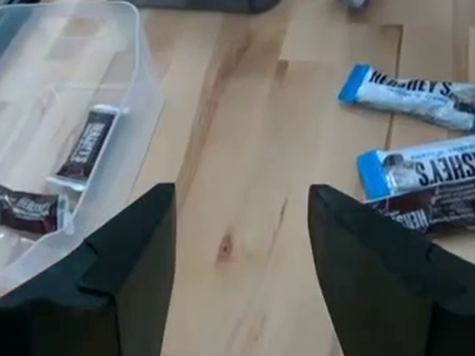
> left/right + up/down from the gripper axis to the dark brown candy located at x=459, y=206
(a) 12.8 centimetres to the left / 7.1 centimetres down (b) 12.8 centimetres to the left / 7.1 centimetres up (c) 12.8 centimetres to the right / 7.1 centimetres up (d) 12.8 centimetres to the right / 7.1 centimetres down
d
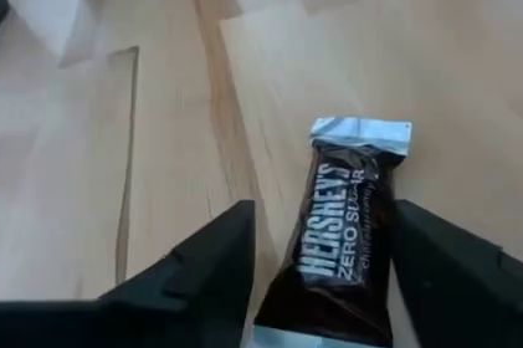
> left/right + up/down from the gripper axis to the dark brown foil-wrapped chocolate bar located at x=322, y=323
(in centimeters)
0.3 centimetres to the left / 0.5 centimetres down
